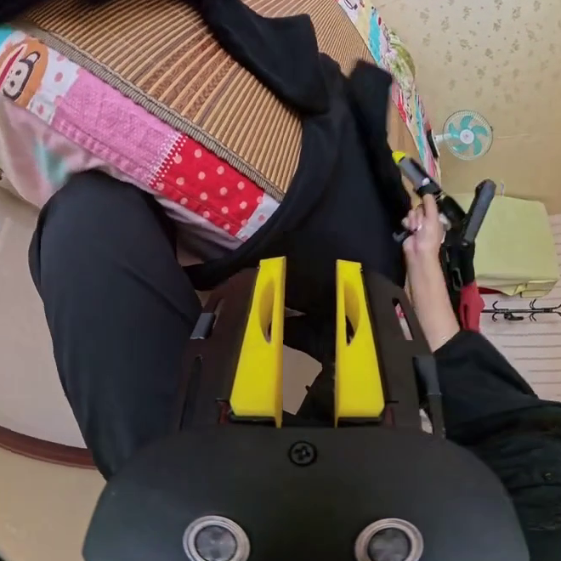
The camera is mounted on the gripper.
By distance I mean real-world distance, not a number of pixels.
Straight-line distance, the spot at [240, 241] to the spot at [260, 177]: 3.9 in.
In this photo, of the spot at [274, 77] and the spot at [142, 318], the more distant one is the spot at [274, 77].
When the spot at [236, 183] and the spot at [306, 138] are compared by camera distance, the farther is the spot at [306, 138].
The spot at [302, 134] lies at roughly 14.1 in from the camera.
